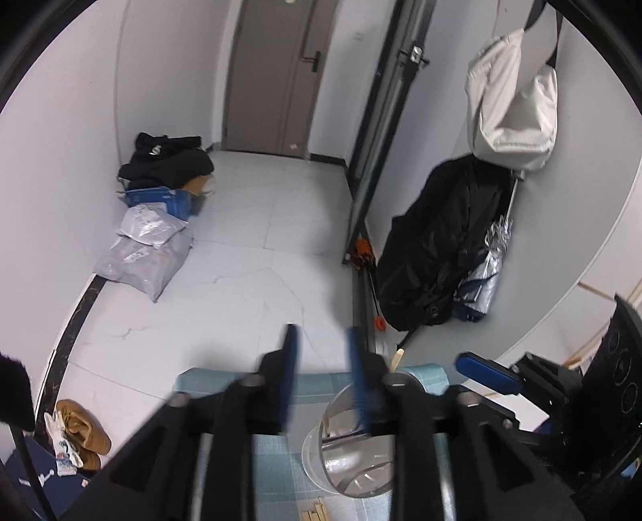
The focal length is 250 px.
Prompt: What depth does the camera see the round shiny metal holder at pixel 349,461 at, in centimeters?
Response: 25 centimeters

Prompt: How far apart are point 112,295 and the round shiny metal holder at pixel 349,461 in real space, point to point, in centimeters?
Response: 106 centimeters

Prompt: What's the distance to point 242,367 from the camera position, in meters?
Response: 0.74 meters

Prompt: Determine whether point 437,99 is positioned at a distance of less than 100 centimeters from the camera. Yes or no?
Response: yes

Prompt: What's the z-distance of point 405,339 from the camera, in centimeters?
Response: 76 centimeters

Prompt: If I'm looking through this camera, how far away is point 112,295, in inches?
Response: 30 inches

